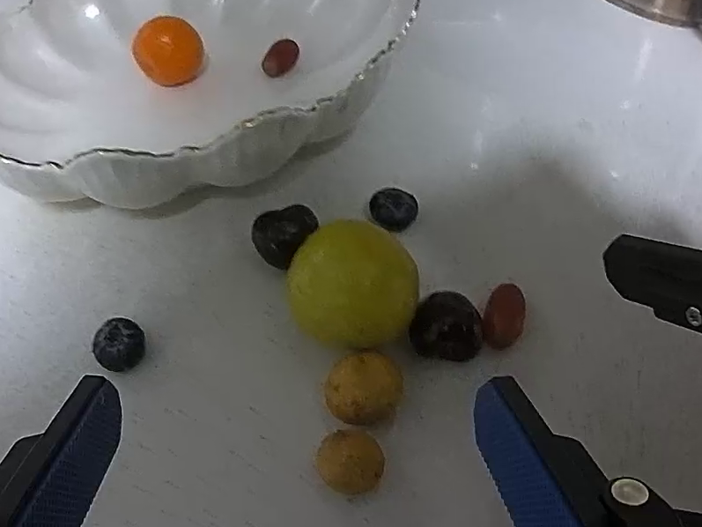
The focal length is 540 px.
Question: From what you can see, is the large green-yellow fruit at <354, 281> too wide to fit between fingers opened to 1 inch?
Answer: Yes.

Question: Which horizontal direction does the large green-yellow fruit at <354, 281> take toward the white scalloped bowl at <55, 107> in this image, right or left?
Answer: Left.

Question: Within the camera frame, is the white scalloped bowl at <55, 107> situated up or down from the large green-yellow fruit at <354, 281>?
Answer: Up.

